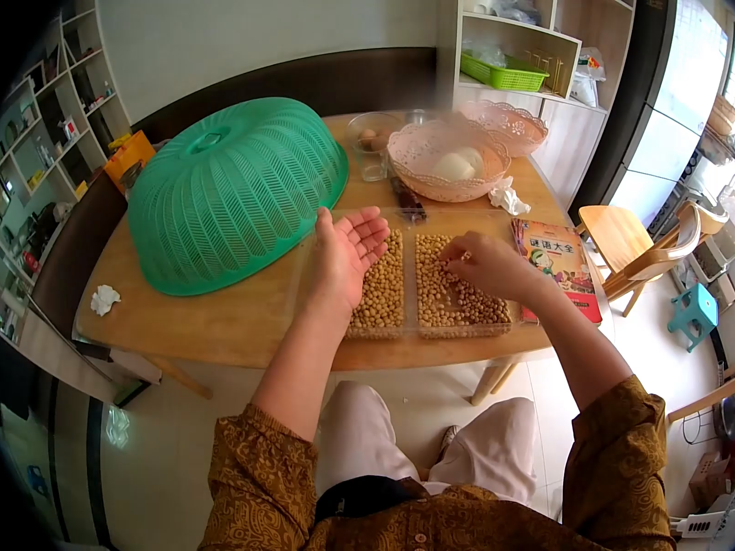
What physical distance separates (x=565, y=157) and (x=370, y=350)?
1.352 meters

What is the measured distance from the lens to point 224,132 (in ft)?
1.669

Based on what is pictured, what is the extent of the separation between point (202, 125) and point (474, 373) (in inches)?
47.07

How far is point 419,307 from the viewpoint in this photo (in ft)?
1.262

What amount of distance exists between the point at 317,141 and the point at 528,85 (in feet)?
2.967

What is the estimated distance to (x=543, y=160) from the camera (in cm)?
106.4

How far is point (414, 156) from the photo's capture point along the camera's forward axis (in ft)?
1.950

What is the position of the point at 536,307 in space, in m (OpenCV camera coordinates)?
(0.178, 0.034, 0.258)

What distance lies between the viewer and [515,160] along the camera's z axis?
60.6 centimetres

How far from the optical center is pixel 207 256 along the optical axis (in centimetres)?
42.3

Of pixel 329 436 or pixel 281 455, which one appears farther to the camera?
pixel 329 436

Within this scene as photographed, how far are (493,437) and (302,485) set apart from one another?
0.430m

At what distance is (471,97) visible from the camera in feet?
2.909

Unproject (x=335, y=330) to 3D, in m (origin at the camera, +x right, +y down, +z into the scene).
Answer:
(-0.035, 0.059, 0.299)

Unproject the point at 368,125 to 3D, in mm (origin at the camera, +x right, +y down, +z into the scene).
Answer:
(-4, -380, 643)

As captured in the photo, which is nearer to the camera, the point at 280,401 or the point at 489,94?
the point at 280,401

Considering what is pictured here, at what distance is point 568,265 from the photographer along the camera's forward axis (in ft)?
1.300

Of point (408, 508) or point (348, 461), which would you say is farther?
point (348, 461)

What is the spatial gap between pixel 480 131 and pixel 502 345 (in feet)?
1.540

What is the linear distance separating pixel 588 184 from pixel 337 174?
1.371 meters

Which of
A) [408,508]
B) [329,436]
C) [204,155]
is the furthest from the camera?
[329,436]

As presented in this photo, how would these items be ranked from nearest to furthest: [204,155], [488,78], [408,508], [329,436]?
[408,508] → [204,155] → [329,436] → [488,78]

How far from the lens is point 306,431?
0.281m
